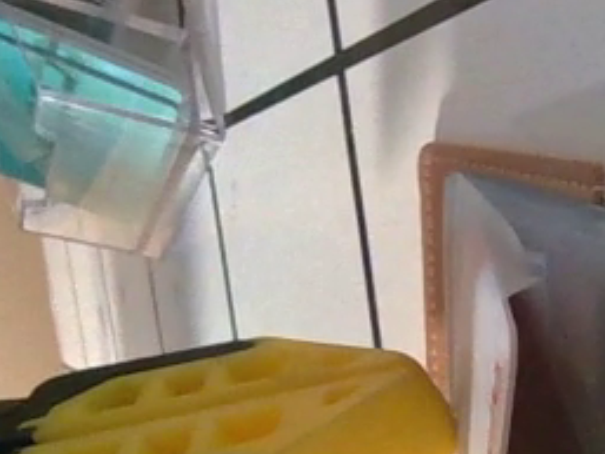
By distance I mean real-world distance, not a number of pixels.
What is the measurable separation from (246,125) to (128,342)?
0.216 metres

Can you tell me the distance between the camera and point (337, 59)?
19.7 centimetres

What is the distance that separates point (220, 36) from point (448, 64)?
0.119 m

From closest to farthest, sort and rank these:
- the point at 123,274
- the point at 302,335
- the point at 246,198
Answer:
the point at 302,335 → the point at 246,198 → the point at 123,274

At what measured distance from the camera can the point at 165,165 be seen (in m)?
0.291

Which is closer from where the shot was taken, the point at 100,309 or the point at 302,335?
the point at 302,335

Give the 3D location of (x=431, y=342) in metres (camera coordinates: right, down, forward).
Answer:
(0.024, 0.021, 0.168)

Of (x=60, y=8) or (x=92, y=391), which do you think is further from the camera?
(x=60, y=8)

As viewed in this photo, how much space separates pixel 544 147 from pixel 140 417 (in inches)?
2.89

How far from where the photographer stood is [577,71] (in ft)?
0.411

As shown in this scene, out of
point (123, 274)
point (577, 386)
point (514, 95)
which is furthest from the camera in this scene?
point (123, 274)

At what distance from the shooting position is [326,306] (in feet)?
0.719

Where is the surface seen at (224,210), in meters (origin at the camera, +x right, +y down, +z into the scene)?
(-0.022, -0.004, 0.281)

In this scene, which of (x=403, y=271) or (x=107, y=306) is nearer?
(x=403, y=271)

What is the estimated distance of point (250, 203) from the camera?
25.9 cm

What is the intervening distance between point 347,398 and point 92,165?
0.181 m

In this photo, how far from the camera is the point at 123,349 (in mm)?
457

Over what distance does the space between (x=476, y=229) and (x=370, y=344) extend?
6.9 centimetres

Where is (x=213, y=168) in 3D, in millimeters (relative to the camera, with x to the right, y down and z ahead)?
(-25, -17, 287)

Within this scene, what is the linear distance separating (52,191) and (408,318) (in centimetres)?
17.1

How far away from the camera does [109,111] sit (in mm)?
271

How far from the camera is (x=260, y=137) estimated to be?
245 mm

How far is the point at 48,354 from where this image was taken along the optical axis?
0.724 m
